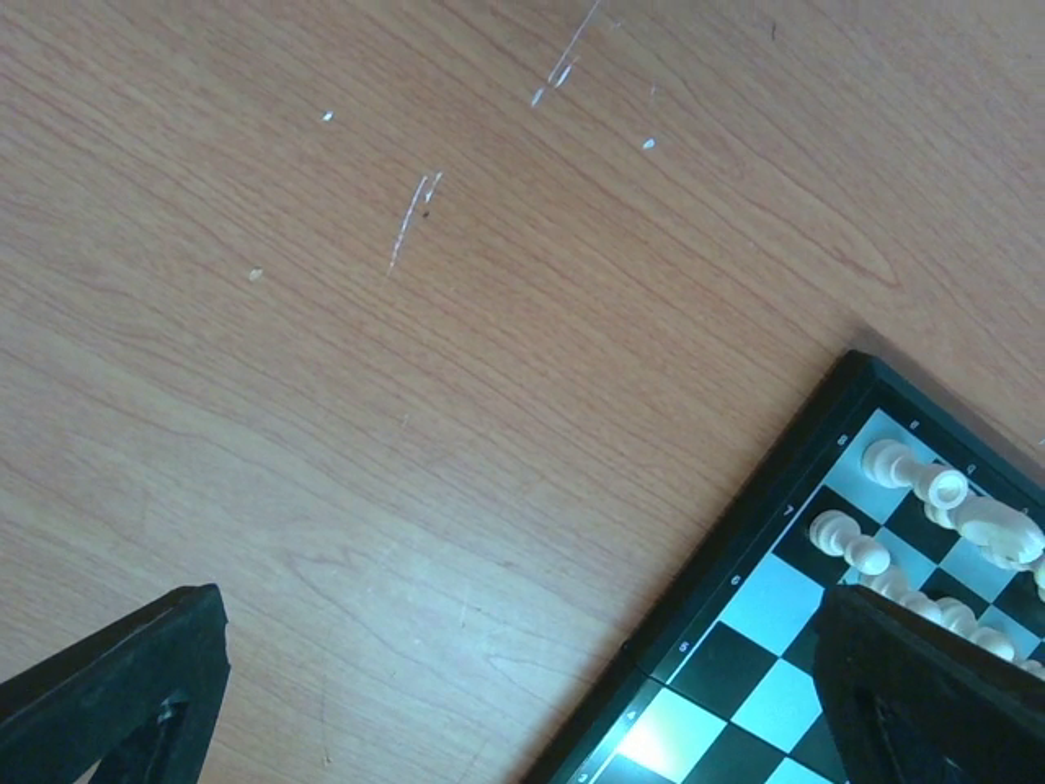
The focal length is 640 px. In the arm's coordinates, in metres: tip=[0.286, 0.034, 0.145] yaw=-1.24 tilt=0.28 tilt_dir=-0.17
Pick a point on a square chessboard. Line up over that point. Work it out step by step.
Square chessboard: pixel (706, 698)
Spot straight below the gripper: (468, 424)
Offset right in the picture ≈ 0.089 m
Offset up in the picture ≈ -0.108 m
Picture right, in the arm's axes = (cos(yaw), sin(yaw)) = (cos(-1.24), sin(-1.24)) = (0.325, -0.946)
Picture up, in the arm's axes = (-sin(yaw), cos(yaw)) = (0.946, 0.325)
Move = offset right × picture right + offset up × picture up = 0.089 × (0.325, -0.946) + (-0.108) × (0.946, 0.325) = (-0.073, -0.119) m
Target = tip + move = (0.286, 0.034) + (-0.073, -0.119) = (0.213, -0.085) m
Length of the move = √((-0.073)² + (-0.119)²) = 0.140 m
Lined up before moving (within 0.02 m)? 0.140 ≥ 0.02, so no
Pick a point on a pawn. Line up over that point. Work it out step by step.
Pawn: pixel (836, 534)
Spot straight below the gripper: (468, 424)
Offset right in the picture ≈ 0.127 m
Offset up in the picture ≈ -0.038 m
Picture right, in the arm's axes = (cos(yaw), sin(yaw)) = (cos(-1.24), sin(-1.24)) = (0.325, -0.946)
Picture up, in the arm's axes = (-sin(yaw), cos(yaw)) = (0.946, 0.325)
Move = offset right × picture right + offset up × picture up = 0.127 × (0.325, -0.946) + (-0.038) × (0.946, 0.325) = (0.005, -0.132) m
Target = tip + move = (0.286, 0.034) + (0.005, -0.132) = (0.291, -0.098) m
Length of the move = √(0.005² + (-0.132)²) = 0.132 m
Lined up before moving (within 0.02 m)? 0.132 ≥ 0.02, so no
